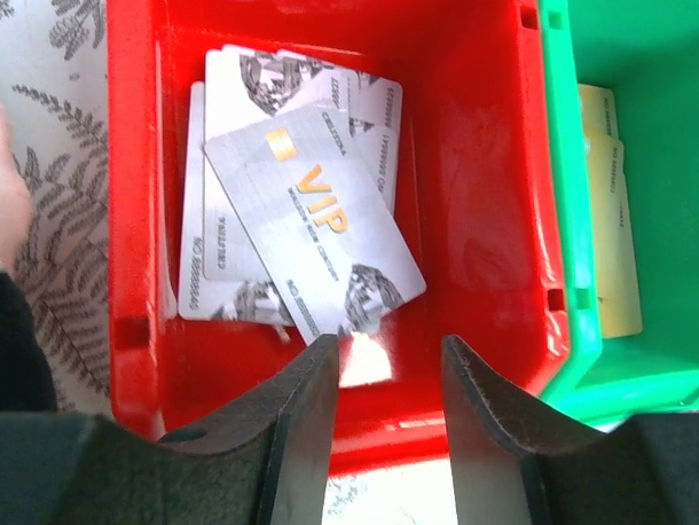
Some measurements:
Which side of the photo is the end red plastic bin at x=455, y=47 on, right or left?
Right.

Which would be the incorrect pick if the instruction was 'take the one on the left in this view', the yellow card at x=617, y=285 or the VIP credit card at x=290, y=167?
The yellow card.

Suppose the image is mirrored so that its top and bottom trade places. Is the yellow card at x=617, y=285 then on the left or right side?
Right.

